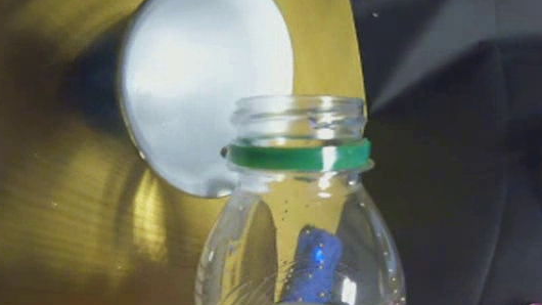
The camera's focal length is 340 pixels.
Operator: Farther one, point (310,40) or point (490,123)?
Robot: point (490,123)
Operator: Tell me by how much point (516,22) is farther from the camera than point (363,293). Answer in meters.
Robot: 0.407
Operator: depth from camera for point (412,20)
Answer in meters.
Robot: 0.508
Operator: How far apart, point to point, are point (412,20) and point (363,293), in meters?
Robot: 0.571
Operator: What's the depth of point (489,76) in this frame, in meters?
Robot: 0.536
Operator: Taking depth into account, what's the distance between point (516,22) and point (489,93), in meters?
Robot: 0.193
